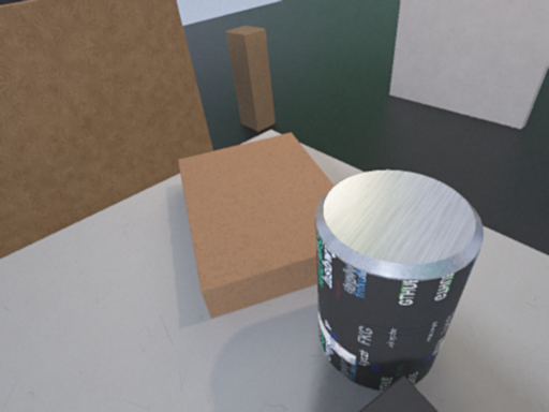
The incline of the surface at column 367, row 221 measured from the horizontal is 0°.
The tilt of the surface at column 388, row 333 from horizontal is 90°.
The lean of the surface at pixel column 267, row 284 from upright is 0°.
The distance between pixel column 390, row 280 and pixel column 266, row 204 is 17.0 centimetres.
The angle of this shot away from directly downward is 51°.
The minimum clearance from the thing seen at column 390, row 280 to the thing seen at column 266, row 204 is 1.6 centimetres.
